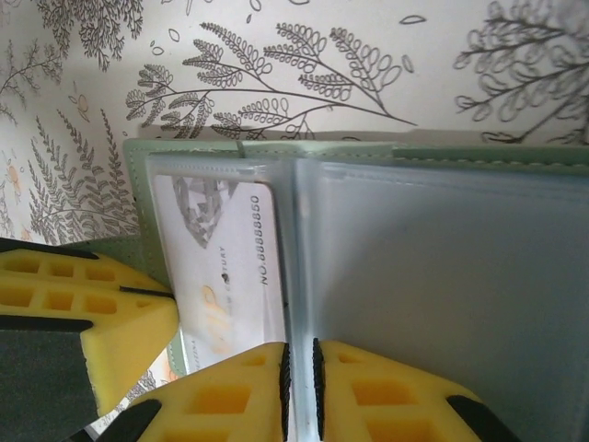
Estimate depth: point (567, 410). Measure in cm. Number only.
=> 6.5
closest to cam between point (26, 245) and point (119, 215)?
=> point (26, 245)
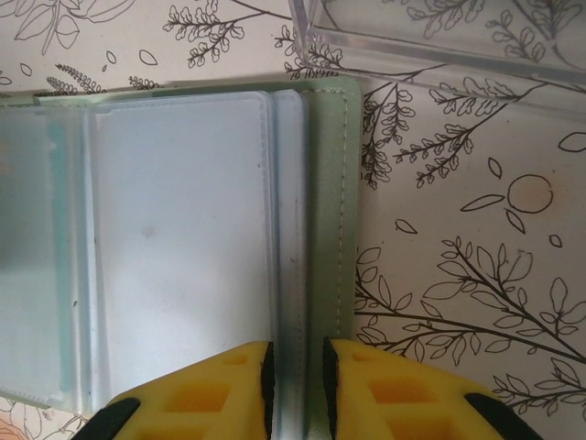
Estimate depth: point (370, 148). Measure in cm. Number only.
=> 8.8
